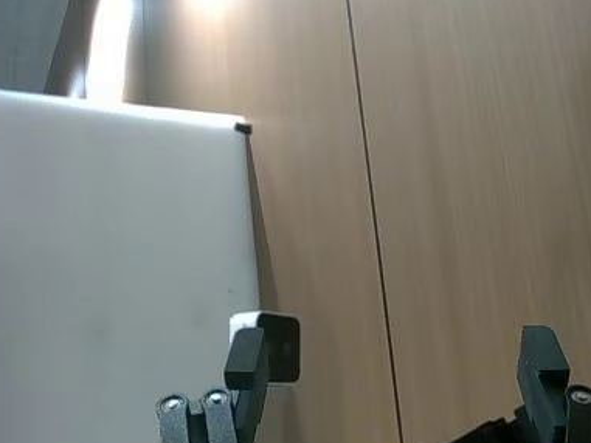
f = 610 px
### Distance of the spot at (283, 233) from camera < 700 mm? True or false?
False

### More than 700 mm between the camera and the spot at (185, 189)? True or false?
True

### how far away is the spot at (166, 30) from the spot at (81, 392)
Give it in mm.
About 1102 mm apart.

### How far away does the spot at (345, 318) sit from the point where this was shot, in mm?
Roughly 829 mm from the viewpoint.

